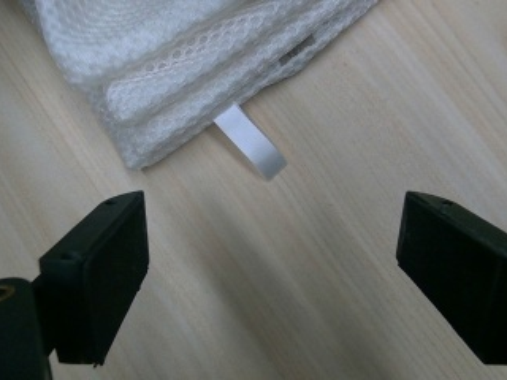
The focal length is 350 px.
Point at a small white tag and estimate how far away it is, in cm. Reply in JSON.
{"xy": [249, 143], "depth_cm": 13.2}
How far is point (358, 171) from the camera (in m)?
0.131
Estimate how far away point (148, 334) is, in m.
0.131
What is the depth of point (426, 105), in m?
0.131
